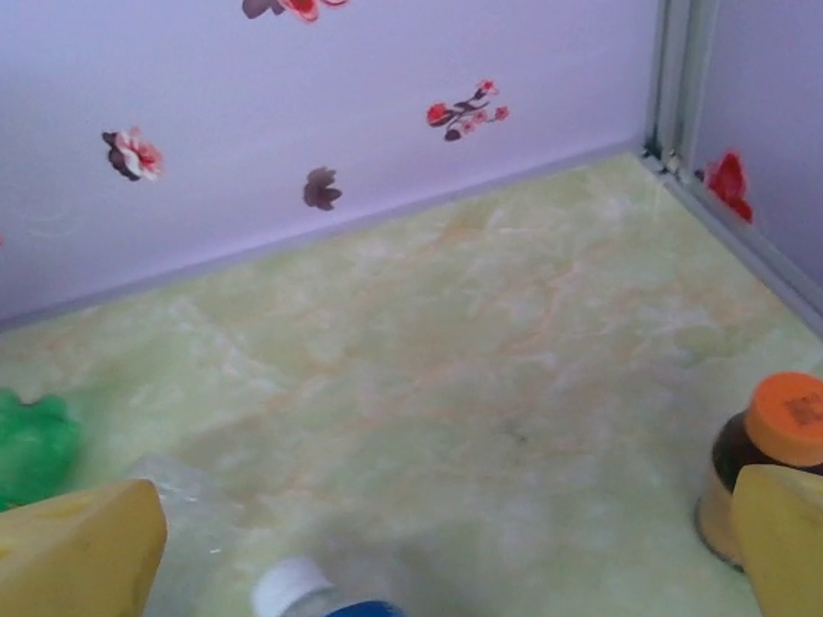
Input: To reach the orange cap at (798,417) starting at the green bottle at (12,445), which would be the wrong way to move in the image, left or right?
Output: left
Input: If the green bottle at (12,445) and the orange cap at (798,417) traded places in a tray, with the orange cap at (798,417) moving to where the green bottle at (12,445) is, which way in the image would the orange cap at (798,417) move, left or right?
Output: left
